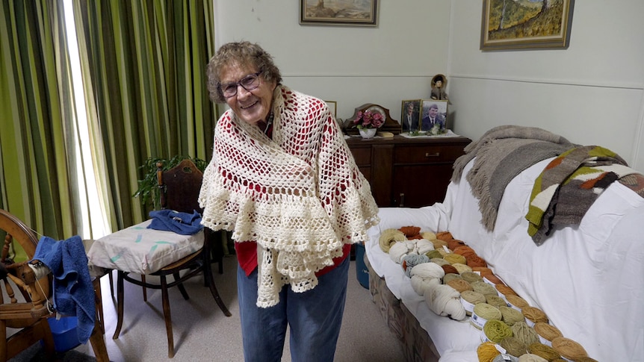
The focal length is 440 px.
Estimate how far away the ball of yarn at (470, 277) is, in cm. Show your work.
Edges: (461, 277), (481, 276)
Real size ≈ 8.8 cm
Apparent size = √((481 − 461)² + (277 − 276)²) = 20 px
Depth = focal length × real size ÷ apparent size = 440 × 8.8 ÷ 20 = 193.6 cm
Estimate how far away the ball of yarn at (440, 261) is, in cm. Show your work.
Edges: (429, 260), (455, 263)
Real size ≈ 12.8 cm
Apparent size = √((455 − 429)² + (263 − 260)²) = 26 px
Depth = focal length × real size ÷ apparent size = 440 × 12.8 ÷ 26 = 216.6 cm
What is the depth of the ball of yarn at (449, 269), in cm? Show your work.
Edges: (441, 266), (459, 274)
Real size ≈ 9.2 cm
Apparent size = √((459 − 441)² + (274 − 266)²) = 20 px
Depth = focal length × real size ÷ apparent size = 440 × 9.2 ÷ 20 = 202.4 cm
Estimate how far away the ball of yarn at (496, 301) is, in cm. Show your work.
Edges: (485, 296), (507, 306)
Real size ≈ 10.1 cm
Apparent size = √((507 − 485)² + (306 − 296)²) = 24 px
Depth = focal length × real size ÷ apparent size = 440 × 10.1 ÷ 24 = 185.2 cm
